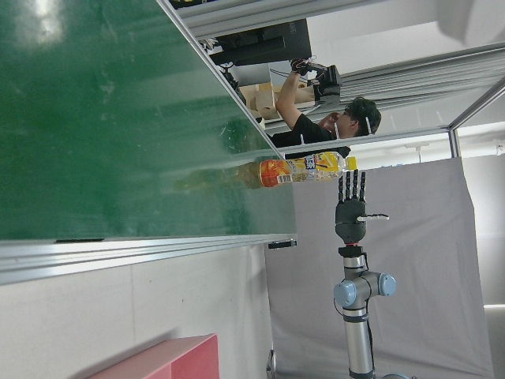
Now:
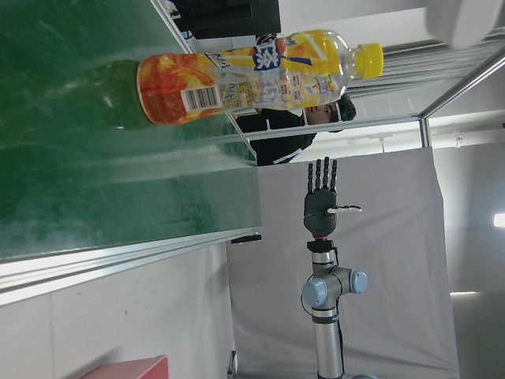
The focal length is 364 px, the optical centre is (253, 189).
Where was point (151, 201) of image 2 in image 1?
[212, 207]
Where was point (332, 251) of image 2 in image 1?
[362, 256]
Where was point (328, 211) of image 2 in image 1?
[358, 219]
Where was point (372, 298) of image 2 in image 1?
[405, 303]
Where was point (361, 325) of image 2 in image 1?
[394, 329]
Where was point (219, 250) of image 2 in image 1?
[258, 256]
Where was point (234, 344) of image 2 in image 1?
[273, 344]
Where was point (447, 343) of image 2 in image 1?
[481, 348]
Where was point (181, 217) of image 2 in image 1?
[230, 219]
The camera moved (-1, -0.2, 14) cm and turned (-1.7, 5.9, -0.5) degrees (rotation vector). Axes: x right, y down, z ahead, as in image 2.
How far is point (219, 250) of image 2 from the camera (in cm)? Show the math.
Match in image 1: (258, 256)
Lens distortion: small
Without the rotation = (258, 256) rotated by (1.7, -5.9, 0.5) degrees = (220, 245)
Parallax in y = 245 - 250 = -5 px, too small to triangulate
Depth by eye ~ 153.7 cm
